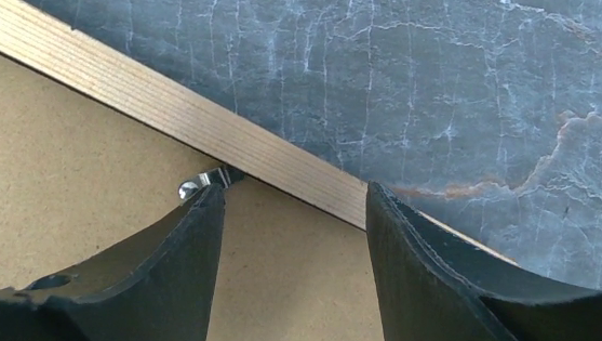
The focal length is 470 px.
(1) If you measured from the camera, would pixel (411, 280) or pixel (311, 5) be closer?
Solution: Pixel (411, 280).
(2) How far from pixel (411, 280) is pixel (294, 23)?
Solution: Roughly 10.7 centimetres.
(3) Which one is more distant from the lens: pixel (294, 23) or pixel (57, 41)?
Solution: Pixel (294, 23).
(4) How far is pixel (168, 66) away from pixel (311, 5)?
Solution: Roughly 5.6 centimetres.
(5) I need to know: is pixel (285, 4) over 9 centimetres from the camera?
Solution: Yep.
(6) What's the z-distance of pixel (414, 69) from the camera?
Solution: Roughly 18.5 centimetres.
(7) Pixel (168, 66) — depth?
Solution: Roughly 15.3 centimetres.
(8) Q: distance between pixel (414, 69) and pixel (285, 4)?
Solution: Roughly 5.8 centimetres.
